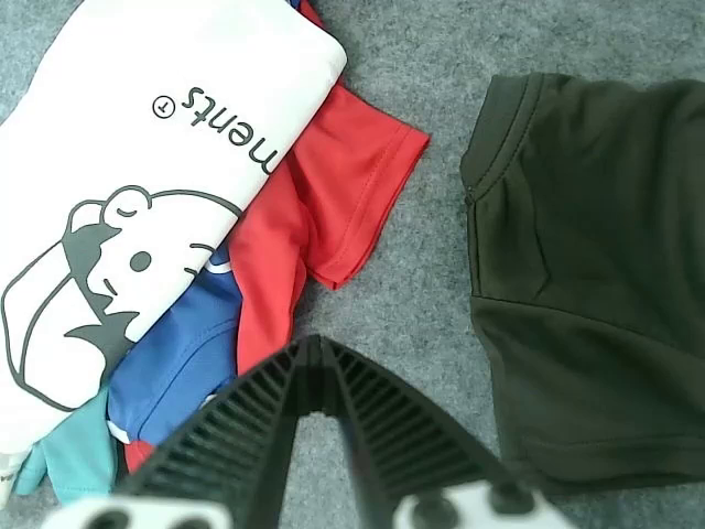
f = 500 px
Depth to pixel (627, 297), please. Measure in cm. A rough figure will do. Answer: The distance from the camera to pixel (627, 297) is 25 centimetres.
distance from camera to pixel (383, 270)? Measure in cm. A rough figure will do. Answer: Pixel (383, 270) appears at a camera distance of 28 centimetres.
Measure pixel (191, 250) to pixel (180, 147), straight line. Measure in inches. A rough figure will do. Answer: The vector from pixel (191, 250) to pixel (180, 147) has a length of 2 inches.
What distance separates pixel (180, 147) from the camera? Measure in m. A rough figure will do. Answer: Pixel (180, 147) has a depth from the camera of 0.25 metres.
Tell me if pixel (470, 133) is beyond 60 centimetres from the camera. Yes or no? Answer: no
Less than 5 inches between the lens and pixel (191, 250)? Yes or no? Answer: no
